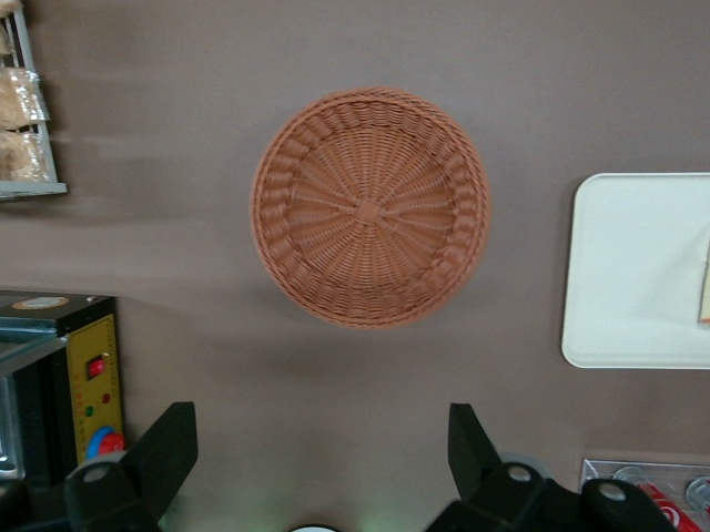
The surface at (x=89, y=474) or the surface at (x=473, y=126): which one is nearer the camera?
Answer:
surface at (x=89, y=474)
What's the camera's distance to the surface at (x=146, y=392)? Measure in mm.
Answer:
650
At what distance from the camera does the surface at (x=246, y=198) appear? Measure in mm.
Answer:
587
